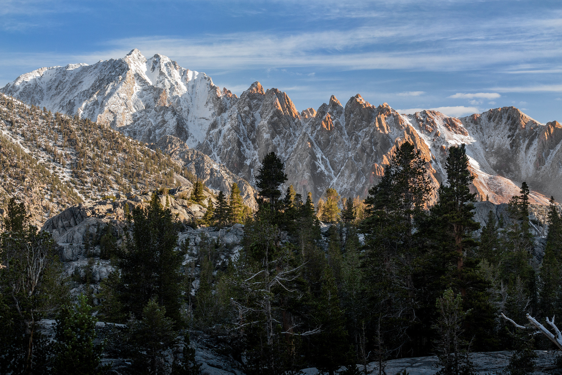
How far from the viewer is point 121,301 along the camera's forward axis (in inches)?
1025

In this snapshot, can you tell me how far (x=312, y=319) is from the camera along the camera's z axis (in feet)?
90.1

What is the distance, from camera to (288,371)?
67.4 feet

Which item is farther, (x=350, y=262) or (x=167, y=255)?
(x=350, y=262)

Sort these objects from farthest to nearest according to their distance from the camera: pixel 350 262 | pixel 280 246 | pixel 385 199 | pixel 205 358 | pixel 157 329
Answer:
pixel 350 262
pixel 385 199
pixel 280 246
pixel 205 358
pixel 157 329

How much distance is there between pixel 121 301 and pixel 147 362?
31.6 ft

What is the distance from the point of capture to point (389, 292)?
91.2ft

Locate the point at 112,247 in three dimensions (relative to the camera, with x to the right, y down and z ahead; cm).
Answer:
(-1317, 468, 2652)

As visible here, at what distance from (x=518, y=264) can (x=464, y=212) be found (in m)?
35.7

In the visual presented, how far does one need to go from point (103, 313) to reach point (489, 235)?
218ft

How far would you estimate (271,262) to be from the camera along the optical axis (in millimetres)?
19453

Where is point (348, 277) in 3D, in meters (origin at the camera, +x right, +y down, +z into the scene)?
(8.24, 10.87, 41.06)

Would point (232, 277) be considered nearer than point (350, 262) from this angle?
Yes

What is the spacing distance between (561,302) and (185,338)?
45104mm

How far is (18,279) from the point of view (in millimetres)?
16359

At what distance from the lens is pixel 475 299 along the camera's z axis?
25.5 meters

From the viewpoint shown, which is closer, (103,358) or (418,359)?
(103,358)

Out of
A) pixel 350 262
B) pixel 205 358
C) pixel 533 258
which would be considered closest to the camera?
pixel 205 358

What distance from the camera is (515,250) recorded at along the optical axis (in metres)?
64.2

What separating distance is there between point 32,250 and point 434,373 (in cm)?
2329

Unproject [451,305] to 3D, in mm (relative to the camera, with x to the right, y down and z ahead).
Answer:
(9569, 6644, 18984)

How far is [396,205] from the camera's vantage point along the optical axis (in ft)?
99.9

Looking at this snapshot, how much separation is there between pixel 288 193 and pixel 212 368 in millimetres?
16412
